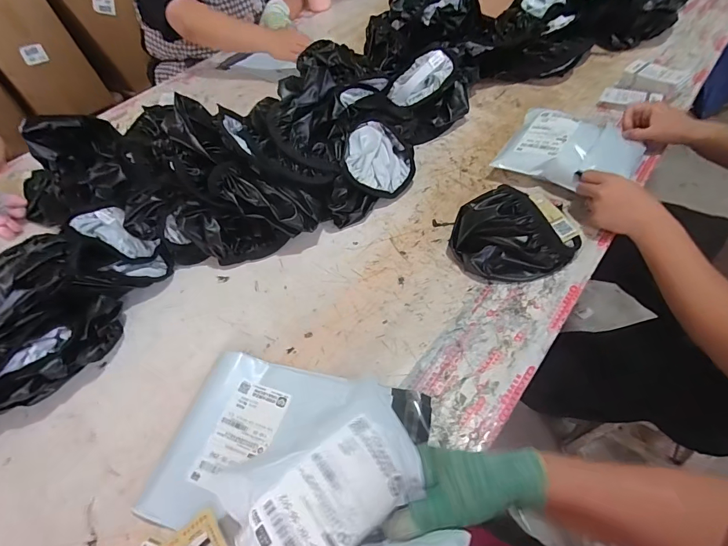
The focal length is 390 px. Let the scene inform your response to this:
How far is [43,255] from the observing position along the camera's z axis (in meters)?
0.514

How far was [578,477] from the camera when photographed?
357 mm

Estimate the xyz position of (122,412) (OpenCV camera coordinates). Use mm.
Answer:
(-319, 185, 513)

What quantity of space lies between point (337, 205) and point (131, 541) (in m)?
0.510

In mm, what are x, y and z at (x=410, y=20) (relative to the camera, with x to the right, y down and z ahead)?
(115, -622, 956)

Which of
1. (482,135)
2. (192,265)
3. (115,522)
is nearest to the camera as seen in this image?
(115,522)

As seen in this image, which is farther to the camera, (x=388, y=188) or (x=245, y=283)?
(x=388, y=188)

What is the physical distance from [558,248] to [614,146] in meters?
0.279

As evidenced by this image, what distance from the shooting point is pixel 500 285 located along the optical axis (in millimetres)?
577

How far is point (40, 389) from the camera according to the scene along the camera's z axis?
19.52 inches

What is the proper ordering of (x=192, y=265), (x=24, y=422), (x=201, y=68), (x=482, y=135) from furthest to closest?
(x=201, y=68) → (x=482, y=135) → (x=192, y=265) → (x=24, y=422)

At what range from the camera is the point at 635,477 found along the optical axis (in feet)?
1.109

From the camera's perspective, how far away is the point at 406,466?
0.343m

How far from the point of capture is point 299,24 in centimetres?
124.5

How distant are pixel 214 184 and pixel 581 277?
0.572 m

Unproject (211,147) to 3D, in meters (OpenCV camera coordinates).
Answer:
(-0.263, -0.216, 0.669)

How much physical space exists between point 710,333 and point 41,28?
7.455 feet

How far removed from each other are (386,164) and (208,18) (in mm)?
795

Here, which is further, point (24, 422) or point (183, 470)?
point (24, 422)

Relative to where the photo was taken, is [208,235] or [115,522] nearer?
[115,522]

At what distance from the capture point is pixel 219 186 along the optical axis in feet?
1.975

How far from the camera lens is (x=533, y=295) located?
562mm

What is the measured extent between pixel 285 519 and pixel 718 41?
1409 millimetres
